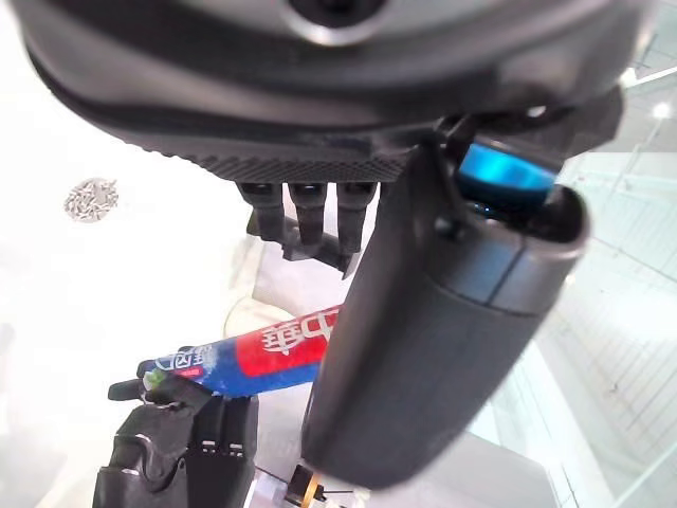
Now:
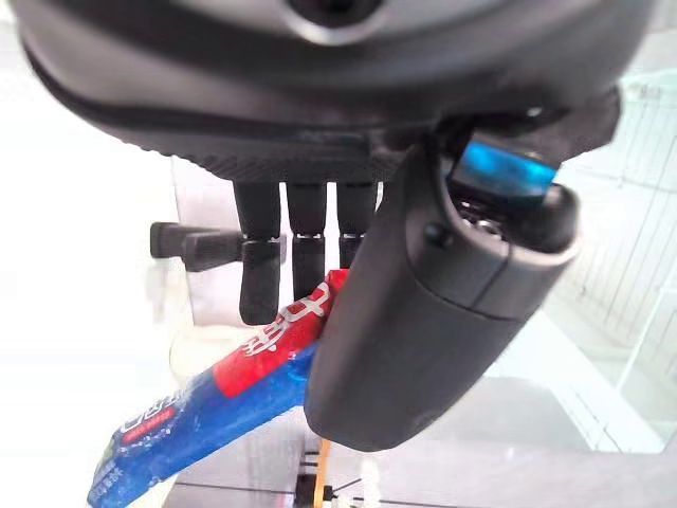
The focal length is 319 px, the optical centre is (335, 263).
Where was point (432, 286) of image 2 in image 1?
moved
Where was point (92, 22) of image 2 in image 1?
on the gripper
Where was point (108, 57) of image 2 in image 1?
on the gripper
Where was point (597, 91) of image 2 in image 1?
on the gripper
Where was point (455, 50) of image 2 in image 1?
on the gripper
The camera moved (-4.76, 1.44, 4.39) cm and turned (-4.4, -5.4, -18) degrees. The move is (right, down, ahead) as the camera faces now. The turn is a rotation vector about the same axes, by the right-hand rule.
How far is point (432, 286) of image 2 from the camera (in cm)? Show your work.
Same point in image 1: it moved, so can't triangulate
Depth ≈ 15.5 cm
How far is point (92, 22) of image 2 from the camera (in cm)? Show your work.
Same point in image 1: it moves with the camera, so can't triangulate
Depth ≈ 4.2 cm
